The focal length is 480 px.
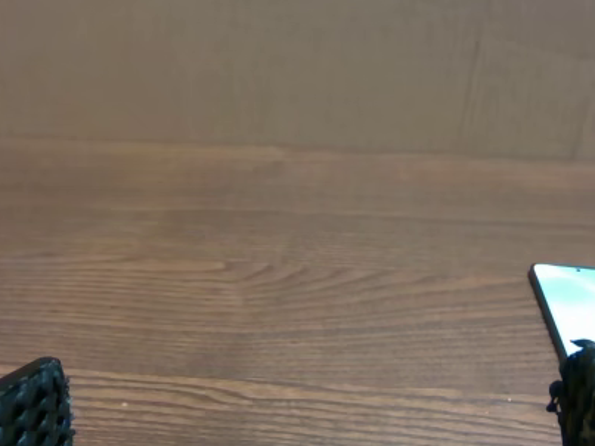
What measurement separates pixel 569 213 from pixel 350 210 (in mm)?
225

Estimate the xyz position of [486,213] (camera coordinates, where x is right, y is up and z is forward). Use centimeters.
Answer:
(19.1, 1.0, 48.4)

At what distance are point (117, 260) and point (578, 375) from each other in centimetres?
37.7

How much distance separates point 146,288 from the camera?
37.6 cm

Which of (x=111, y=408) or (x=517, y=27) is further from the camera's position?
(x=517, y=27)

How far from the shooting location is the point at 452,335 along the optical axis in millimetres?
337

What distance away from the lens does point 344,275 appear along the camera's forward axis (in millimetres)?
395

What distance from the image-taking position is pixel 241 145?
620 millimetres

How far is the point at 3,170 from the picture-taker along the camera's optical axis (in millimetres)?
549

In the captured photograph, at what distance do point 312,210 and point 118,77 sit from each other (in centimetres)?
30.8

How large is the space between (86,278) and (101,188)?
15.8cm

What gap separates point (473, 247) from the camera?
0.432 metres

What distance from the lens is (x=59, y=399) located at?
0.087 metres

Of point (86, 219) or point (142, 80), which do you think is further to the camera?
point (142, 80)

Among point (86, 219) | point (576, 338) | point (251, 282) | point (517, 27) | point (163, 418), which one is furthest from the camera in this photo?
point (517, 27)

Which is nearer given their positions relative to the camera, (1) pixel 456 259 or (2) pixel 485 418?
(2) pixel 485 418

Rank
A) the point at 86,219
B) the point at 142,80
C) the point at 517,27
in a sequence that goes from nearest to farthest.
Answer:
the point at 86,219
the point at 517,27
the point at 142,80

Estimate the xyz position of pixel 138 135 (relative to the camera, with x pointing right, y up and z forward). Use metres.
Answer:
(-0.208, 0.115, 0.625)

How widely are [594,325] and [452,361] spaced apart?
0.363 feet

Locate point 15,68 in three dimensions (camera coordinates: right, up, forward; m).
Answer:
(-0.350, 0.192, 0.590)

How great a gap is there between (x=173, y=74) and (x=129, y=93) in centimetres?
6.4

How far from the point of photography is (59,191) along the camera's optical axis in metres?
0.509

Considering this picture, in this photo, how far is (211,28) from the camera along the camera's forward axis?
55.3cm
